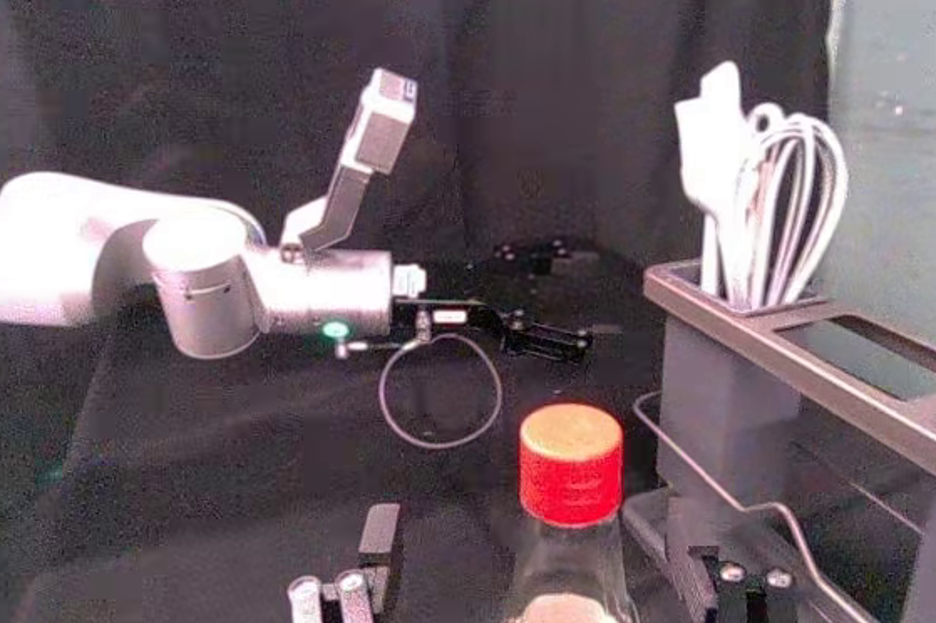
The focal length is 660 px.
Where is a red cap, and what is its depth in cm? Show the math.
Location: (570, 441)
Endpoints: (570, 404), (570, 525)
Size in the image = 525 − 404 = 121 px
Physical size ≈ 3.5 cm
Depth = focal length × physical size / size in the image = 660 × 3.5 / 121 = 19.1 cm
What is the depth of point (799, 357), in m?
0.247
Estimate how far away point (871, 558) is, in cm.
36.4
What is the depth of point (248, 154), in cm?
79.7
